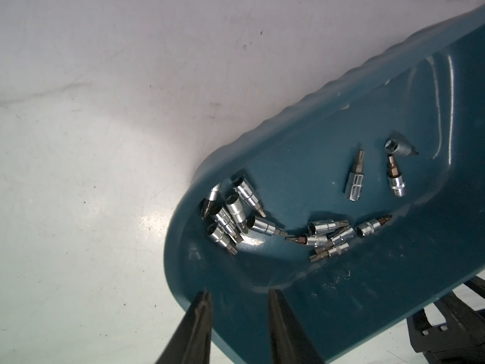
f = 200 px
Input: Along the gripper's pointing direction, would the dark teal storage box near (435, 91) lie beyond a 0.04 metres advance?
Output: yes
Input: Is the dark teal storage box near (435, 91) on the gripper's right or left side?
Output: right
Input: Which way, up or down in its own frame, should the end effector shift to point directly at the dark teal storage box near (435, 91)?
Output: up
